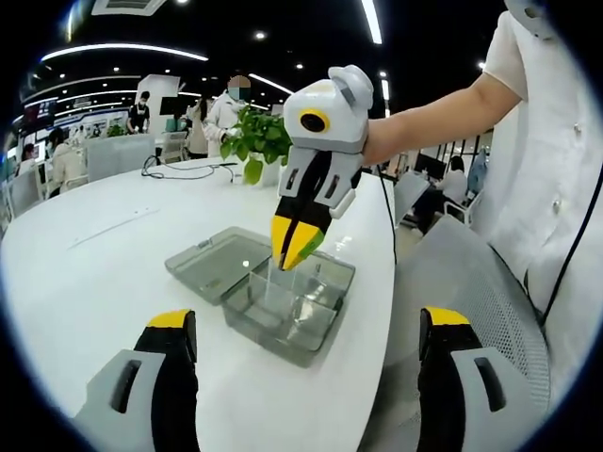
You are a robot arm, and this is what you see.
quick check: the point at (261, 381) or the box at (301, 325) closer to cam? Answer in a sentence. Looking at the point at (261, 381) and the box at (301, 325), the camera sits closer to the point at (261, 381).
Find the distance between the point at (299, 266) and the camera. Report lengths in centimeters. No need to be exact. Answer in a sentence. Seen from the camera, the point at (299, 266) lies at a depth of 32 cm.
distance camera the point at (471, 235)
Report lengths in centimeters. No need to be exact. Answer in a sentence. The z-distance from the camera to the point at (471, 235) is 24 cm.
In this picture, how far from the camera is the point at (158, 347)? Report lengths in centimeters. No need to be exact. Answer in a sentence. Relative to the camera, the point at (158, 347) sits at a depth of 5 cm.
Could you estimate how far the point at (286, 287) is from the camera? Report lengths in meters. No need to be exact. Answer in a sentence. The point at (286, 287) appears at a camera distance of 0.28 m.
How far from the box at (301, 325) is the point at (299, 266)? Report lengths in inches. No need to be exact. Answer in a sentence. A straight line from the point at (299, 266) to the box at (301, 325) would be 4 in long.
